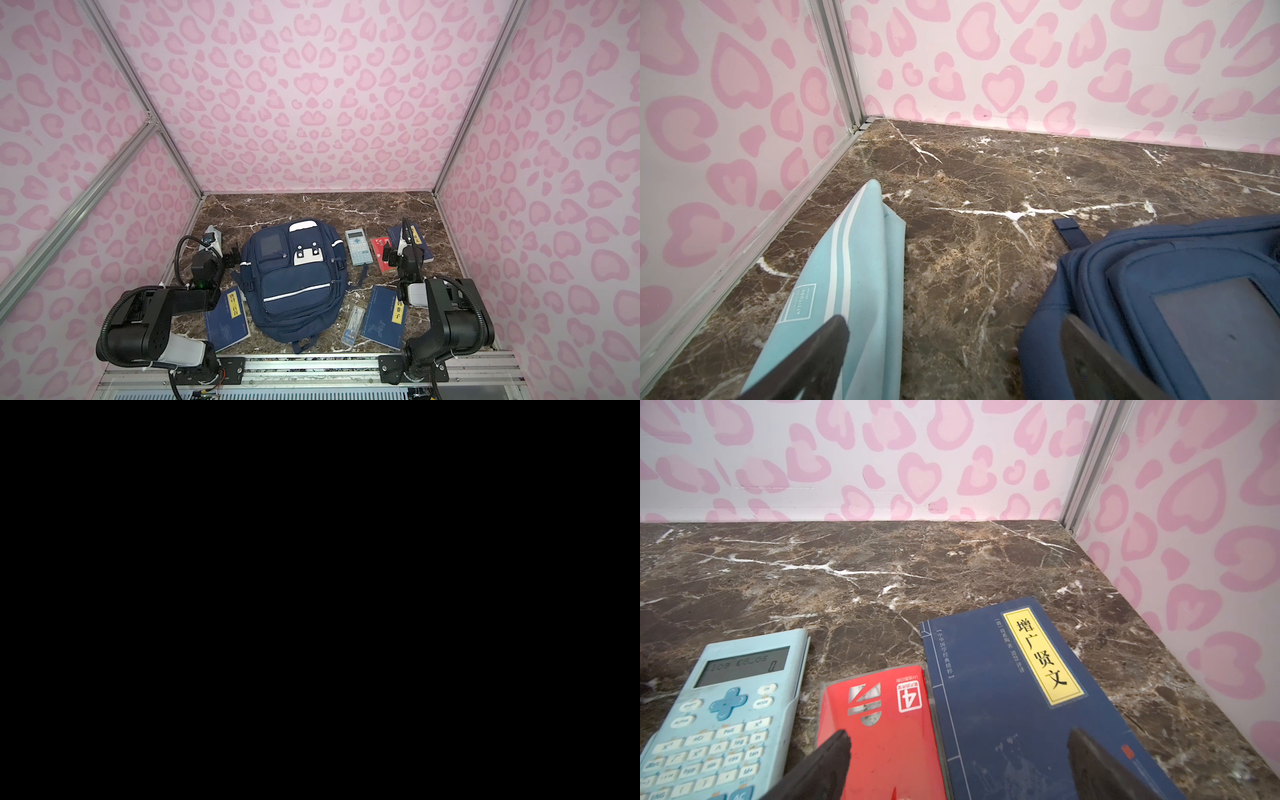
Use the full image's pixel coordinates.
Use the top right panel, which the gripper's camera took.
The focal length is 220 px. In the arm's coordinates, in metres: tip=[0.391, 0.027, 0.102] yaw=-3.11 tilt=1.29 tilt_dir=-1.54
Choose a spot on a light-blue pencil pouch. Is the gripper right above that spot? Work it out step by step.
Light-blue pencil pouch: pixel (854, 277)
Spot straight below the gripper: (947, 382)
Error right in the image ~ -0.063 m
Error up in the image ~ 0.043 m
Image right, in the arm's axes = (cos(yaw), sin(yaw)) = (cos(-3.11), sin(-3.11)) = (-1.000, -0.032)
Image up, in the arm's axes = (-sin(yaw), cos(yaw)) = (0.032, -1.000)
Move = error right * image right + error up * image up = -0.063 * (-1.000, -0.032) + 0.043 * (0.032, -1.000) = (0.064, -0.041) m
Target = tip + move = (0.391, 0.027) + (0.064, -0.041) = (0.455, -0.014) m
Length of the move = sqrt(0.064**2 + (-0.041)**2) = 0.076 m
Lined up (within 0.02 m)? 0.076 >= 0.02, so no
